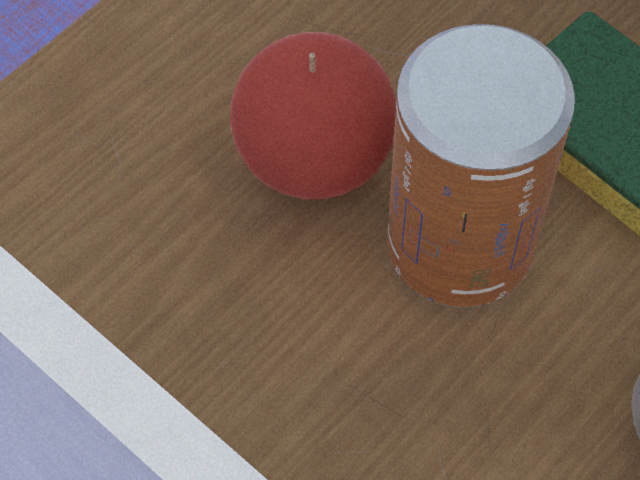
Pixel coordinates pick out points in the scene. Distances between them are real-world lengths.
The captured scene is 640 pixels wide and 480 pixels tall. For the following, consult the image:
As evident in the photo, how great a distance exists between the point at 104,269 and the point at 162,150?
0.07m

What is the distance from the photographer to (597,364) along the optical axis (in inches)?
21.94

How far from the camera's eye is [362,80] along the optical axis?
55.3cm

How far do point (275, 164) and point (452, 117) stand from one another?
10.7cm

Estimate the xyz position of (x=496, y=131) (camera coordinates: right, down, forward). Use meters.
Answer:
(0.064, -0.039, 0.470)

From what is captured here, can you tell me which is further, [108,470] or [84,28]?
[84,28]

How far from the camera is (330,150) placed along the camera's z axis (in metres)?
0.55

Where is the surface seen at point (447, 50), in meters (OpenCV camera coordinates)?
(0.048, -0.072, 0.488)

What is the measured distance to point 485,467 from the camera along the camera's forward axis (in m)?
0.54

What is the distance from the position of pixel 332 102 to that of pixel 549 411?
0.524ft

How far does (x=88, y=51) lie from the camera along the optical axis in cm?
64.2

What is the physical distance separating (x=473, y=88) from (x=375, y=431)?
6.09 inches

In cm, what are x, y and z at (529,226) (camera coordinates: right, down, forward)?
(8.4, -0.5, 52.0)

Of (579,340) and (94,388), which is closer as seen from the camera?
(94,388)

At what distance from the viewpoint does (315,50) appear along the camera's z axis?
55.6cm

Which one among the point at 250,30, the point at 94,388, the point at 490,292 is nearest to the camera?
the point at 94,388

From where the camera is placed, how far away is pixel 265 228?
1.942 feet

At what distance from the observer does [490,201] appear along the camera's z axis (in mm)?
487

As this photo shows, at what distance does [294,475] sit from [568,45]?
0.24m

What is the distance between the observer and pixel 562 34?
2.010 ft

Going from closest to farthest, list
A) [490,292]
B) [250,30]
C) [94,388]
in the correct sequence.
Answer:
[94,388] → [490,292] → [250,30]

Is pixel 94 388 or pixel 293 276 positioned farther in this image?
pixel 293 276

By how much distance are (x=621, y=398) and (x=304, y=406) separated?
135mm
